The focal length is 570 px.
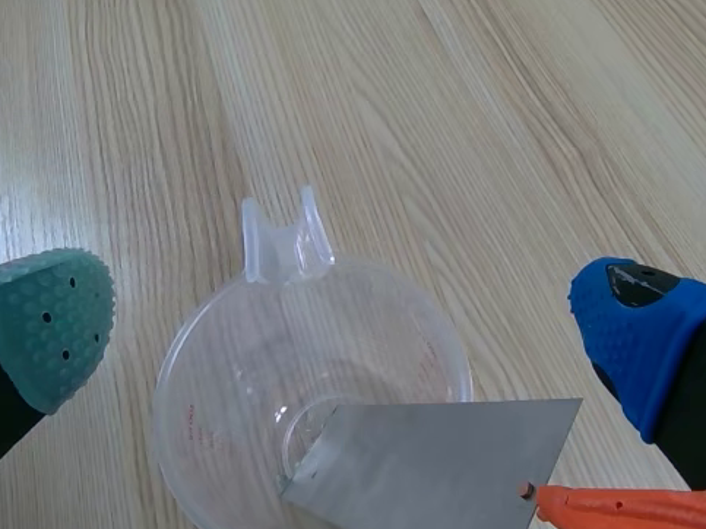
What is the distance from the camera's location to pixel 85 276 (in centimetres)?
9.7

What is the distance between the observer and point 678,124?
12.43 inches

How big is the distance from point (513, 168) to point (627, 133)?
2.87 inches

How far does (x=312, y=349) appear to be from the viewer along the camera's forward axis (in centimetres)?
26.9

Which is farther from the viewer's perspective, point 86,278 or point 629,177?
point 629,177

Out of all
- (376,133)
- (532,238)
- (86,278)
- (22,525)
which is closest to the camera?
(86,278)

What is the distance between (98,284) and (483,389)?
19.2cm

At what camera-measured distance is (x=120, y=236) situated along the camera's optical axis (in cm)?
30.3

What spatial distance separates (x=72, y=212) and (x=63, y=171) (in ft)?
0.094

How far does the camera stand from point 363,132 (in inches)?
12.81

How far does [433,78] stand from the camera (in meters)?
0.342

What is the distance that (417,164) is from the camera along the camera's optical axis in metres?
0.314

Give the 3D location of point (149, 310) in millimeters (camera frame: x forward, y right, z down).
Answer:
(283, -97, 22)

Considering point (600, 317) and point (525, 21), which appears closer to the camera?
point (600, 317)

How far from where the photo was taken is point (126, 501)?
0.802ft

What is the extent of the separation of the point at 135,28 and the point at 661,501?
39.3 cm

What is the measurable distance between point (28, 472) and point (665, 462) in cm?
27.2

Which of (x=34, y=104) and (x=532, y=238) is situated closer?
(x=532, y=238)

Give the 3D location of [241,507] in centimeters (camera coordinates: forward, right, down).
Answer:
(23.9, -4.5, 10.0)

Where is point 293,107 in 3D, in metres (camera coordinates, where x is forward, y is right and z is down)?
(0.336, -0.035, -0.092)

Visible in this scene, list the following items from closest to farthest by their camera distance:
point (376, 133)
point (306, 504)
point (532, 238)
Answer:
point (306, 504)
point (532, 238)
point (376, 133)

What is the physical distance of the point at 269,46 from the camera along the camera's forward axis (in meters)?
0.360

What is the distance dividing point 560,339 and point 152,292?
19.8 centimetres
